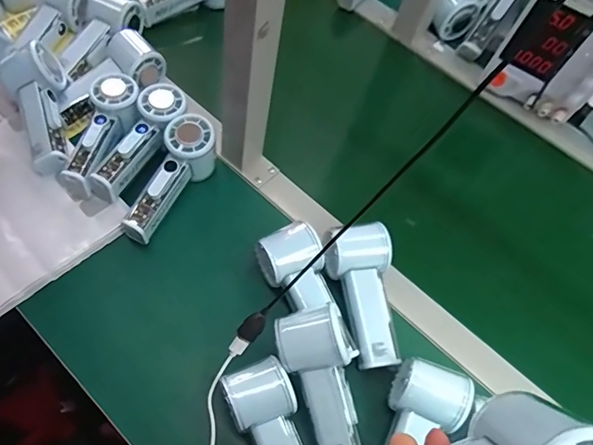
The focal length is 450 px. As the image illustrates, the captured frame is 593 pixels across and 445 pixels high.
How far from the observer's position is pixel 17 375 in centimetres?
58.8

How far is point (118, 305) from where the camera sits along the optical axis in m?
0.498

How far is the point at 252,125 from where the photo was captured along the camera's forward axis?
1.719 feet

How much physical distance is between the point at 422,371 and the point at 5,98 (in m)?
0.598

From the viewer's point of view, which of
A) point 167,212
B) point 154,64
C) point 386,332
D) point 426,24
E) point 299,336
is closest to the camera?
point 299,336

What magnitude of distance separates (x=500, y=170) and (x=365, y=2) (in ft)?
1.098

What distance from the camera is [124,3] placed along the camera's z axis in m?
0.619

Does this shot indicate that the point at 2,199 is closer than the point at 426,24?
Yes

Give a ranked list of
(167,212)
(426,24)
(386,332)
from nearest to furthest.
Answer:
(386,332), (167,212), (426,24)

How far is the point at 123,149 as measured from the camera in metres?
0.498

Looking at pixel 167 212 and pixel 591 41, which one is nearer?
pixel 167 212

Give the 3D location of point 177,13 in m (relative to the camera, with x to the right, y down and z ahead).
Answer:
(-0.187, -0.307, 0.707)

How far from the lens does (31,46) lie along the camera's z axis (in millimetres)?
510

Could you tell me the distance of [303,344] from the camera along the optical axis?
39.3 centimetres

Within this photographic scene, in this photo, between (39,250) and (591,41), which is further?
(591,41)

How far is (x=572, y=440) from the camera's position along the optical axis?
0.238m

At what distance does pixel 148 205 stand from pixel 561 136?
559 millimetres

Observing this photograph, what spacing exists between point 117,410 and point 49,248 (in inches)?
8.67

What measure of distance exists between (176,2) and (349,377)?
23.04 inches

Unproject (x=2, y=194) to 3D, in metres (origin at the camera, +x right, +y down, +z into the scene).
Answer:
(-0.352, -0.033, 0.493)

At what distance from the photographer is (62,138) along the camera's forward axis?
51.7 cm

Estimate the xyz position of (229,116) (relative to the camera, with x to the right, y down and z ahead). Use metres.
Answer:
(-0.082, -0.115, 0.523)

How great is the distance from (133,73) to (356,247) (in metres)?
0.354
